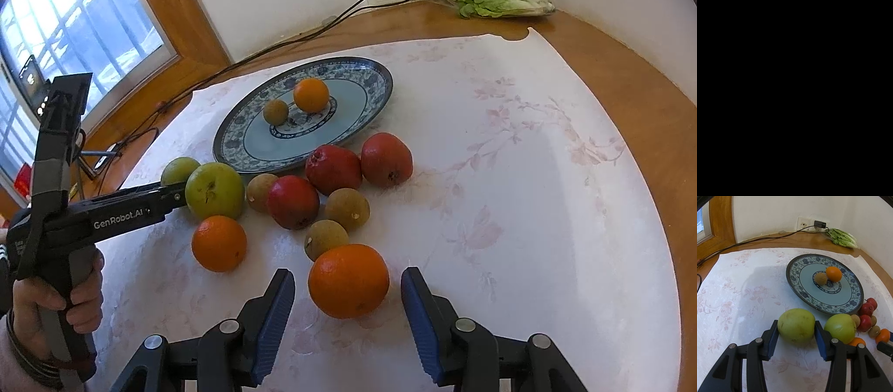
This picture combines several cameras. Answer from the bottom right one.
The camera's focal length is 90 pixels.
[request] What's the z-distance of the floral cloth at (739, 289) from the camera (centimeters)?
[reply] 15.1
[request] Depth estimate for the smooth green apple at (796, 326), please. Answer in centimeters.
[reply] 8.9
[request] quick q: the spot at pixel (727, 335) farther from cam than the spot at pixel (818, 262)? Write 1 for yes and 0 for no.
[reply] 0
